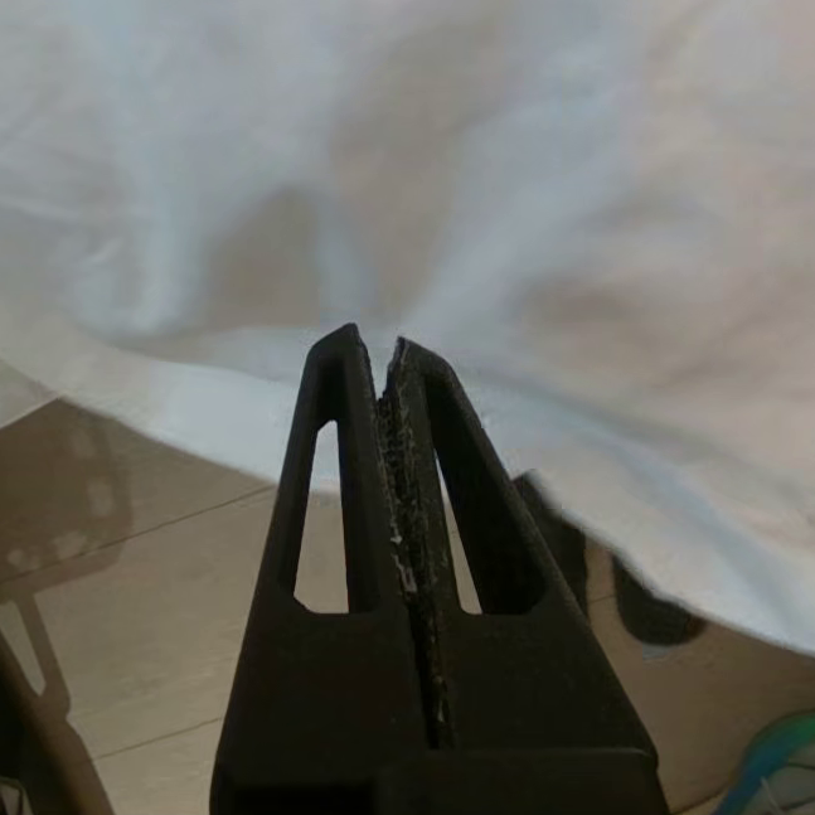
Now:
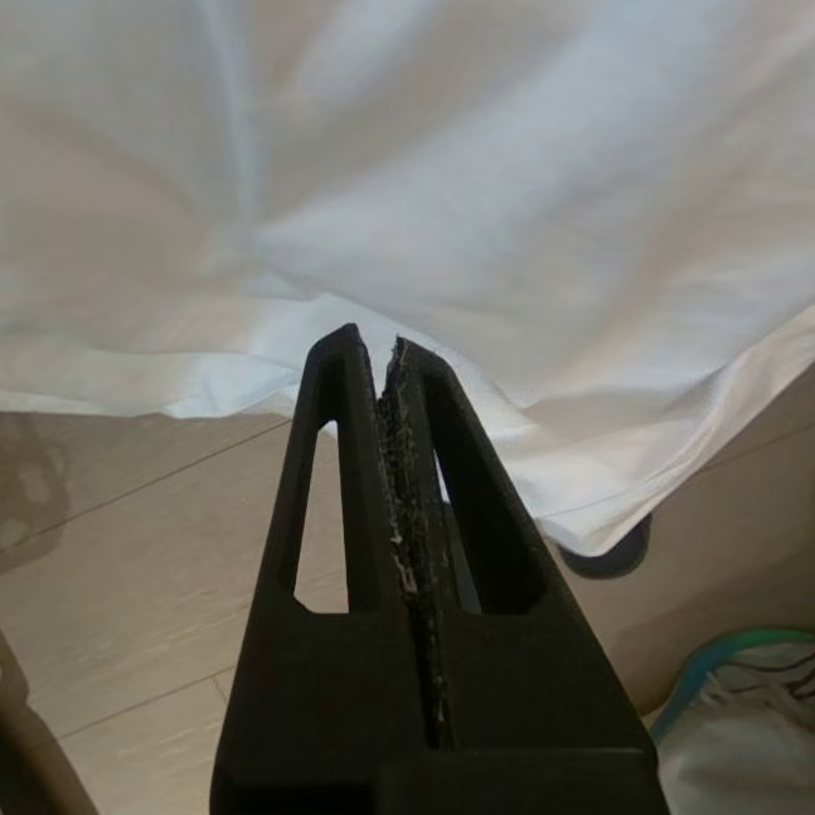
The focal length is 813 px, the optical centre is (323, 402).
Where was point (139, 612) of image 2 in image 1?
[188, 636]
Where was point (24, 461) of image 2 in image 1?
[93, 475]
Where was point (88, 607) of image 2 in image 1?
[139, 627]
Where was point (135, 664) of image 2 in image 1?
[179, 689]
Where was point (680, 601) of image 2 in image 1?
[740, 677]
